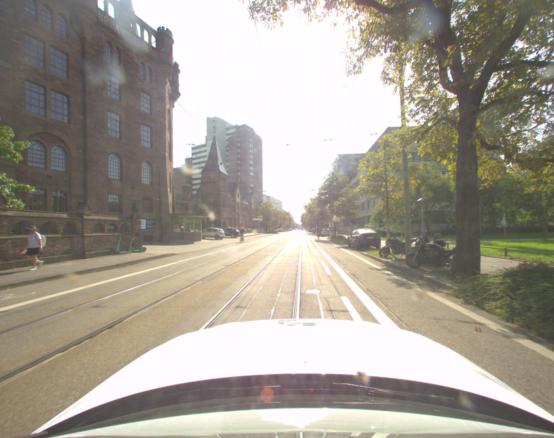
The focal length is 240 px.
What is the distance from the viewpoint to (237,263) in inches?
433

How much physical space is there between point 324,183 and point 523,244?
2360 cm

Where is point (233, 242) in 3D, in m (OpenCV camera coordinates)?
(-5.09, 2.84, 28.80)

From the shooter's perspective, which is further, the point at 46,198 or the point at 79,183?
the point at 79,183

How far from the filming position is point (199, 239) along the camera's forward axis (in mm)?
30312

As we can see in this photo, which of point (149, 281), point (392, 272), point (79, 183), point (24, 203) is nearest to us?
point (149, 281)

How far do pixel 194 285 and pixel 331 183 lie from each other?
3155cm

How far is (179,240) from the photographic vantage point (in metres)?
28.8

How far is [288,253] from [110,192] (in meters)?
18.6

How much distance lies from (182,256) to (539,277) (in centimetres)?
1495

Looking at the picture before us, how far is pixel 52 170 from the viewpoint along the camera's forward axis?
20.2m

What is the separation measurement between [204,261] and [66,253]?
21.5 feet

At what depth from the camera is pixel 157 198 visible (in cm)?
2706

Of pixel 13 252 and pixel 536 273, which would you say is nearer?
pixel 536 273

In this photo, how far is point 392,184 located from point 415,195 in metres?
13.5

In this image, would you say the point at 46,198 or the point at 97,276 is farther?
the point at 46,198

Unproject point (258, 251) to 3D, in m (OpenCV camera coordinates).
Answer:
(-1.24, 2.25, 17.07)

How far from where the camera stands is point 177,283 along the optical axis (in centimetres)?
698

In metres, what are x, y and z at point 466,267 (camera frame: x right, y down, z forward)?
(5.43, 1.35, 6.44)

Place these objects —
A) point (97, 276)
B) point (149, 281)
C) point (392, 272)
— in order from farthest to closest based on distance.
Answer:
point (97, 276), point (392, 272), point (149, 281)

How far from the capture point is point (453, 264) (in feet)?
22.4

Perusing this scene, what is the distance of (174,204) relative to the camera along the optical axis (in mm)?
32431

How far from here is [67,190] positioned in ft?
68.3
